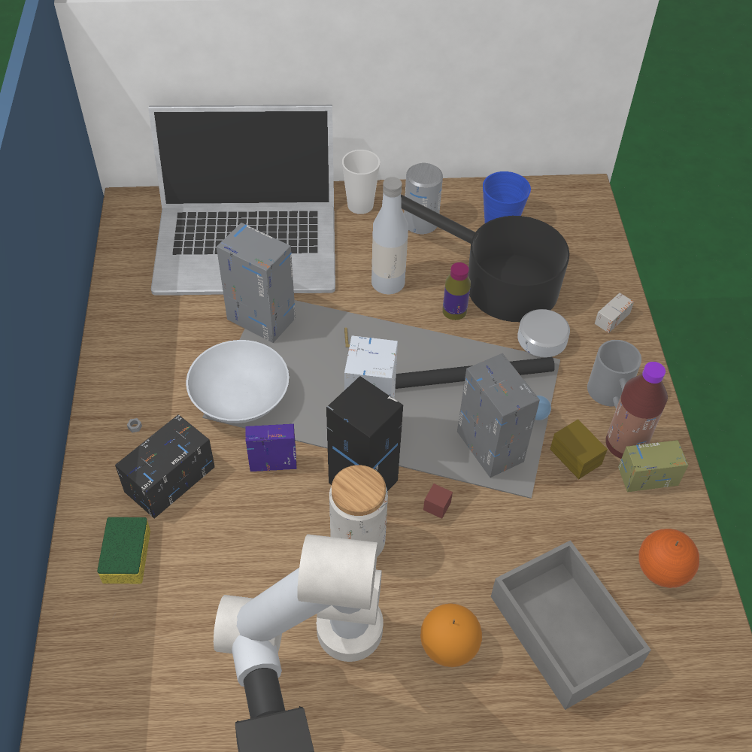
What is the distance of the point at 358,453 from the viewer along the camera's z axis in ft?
4.51

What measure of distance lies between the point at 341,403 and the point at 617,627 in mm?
486

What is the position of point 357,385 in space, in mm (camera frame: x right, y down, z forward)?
(-26, 13, 1375)

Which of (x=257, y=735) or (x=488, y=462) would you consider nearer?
(x=257, y=735)

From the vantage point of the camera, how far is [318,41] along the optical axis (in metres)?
1.69

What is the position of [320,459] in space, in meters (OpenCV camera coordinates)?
(-0.086, 0.130, 1.537)

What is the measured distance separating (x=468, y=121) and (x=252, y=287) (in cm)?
55.9

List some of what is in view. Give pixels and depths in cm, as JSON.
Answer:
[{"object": "box", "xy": [165, 465], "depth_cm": 143.2}, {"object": "can", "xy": [543, 333], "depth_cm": 165.6}]

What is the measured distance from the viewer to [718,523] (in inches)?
100.31

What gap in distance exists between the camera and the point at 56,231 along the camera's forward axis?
155.9 centimetres

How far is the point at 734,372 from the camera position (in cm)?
285.6

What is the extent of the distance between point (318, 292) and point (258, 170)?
26.9 centimetres

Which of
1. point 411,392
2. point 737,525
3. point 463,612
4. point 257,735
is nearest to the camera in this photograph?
point 257,735

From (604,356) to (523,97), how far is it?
528mm

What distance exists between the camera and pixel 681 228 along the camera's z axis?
3.22 metres

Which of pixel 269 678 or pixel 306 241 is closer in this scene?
pixel 269 678

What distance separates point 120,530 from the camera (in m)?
1.41

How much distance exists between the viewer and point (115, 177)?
6.209 ft
